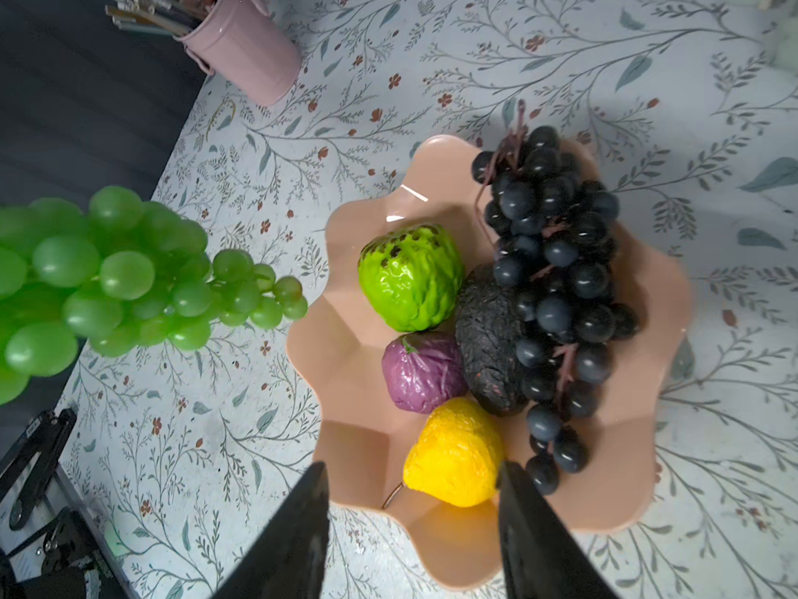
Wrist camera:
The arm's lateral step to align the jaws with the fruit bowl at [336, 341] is 6.5 cm to the left.
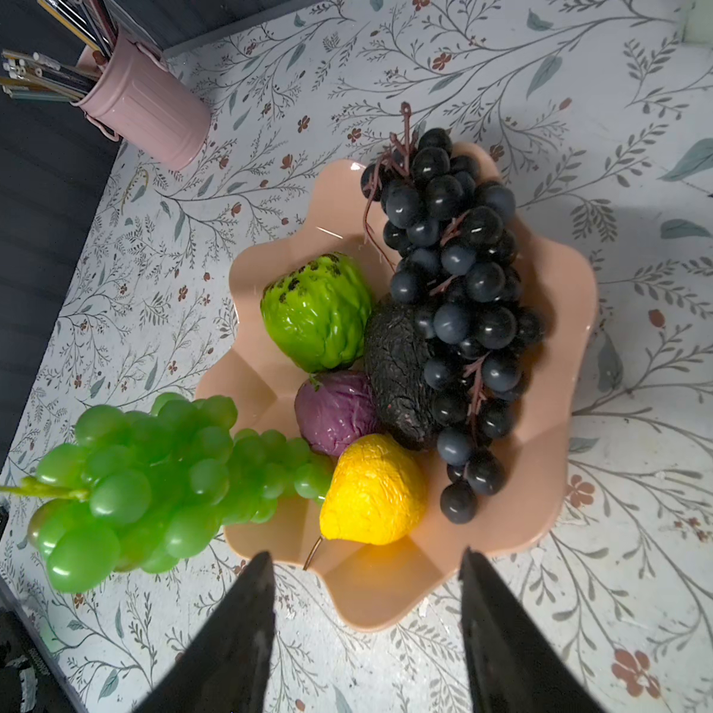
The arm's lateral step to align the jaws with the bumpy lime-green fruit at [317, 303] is 3.4 cm to the left.
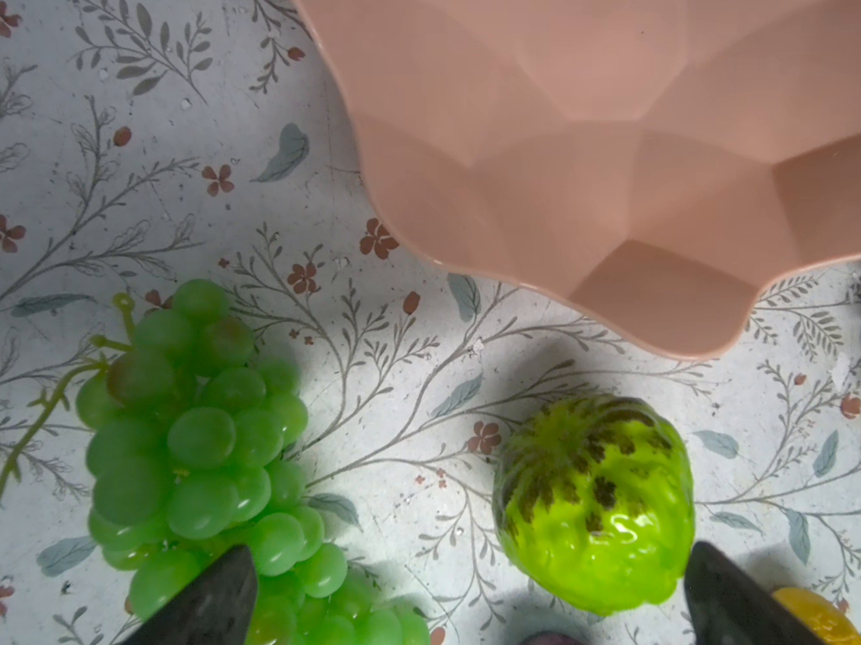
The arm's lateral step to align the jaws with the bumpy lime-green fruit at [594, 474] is 4.2 cm to the right.
